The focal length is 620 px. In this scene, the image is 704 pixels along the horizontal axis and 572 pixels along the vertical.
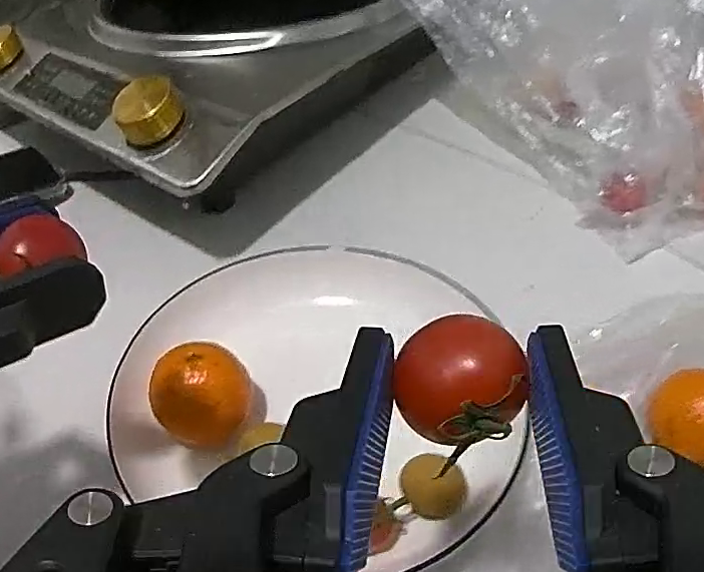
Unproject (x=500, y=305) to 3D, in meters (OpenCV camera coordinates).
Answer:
(0.079, 0.011, 0.325)

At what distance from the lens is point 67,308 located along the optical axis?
5.47 inches

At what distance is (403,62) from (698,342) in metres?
0.361

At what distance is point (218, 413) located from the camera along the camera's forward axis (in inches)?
9.50

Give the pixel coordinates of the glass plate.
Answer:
(147, 329)

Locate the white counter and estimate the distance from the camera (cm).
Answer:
(518, 228), 37.1 cm

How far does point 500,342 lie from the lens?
115 millimetres

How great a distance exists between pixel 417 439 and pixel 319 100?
0.796 ft

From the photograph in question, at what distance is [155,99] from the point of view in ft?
1.023

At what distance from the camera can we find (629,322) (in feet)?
0.840

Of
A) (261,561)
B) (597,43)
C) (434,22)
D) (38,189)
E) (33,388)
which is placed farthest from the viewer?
(434,22)

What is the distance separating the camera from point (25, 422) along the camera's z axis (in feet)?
0.901

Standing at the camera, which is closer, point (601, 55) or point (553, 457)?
point (553, 457)

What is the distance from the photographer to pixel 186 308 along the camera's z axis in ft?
0.965

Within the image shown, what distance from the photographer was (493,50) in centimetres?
40.6

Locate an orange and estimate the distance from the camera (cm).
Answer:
(200,394), 24.0 cm

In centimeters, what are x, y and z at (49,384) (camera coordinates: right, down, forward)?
(-15.8, 5.6, 29.3)

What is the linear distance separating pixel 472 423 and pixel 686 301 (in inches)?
7.60

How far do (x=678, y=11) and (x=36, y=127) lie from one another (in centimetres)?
51.4

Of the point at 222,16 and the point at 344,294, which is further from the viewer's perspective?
the point at 222,16
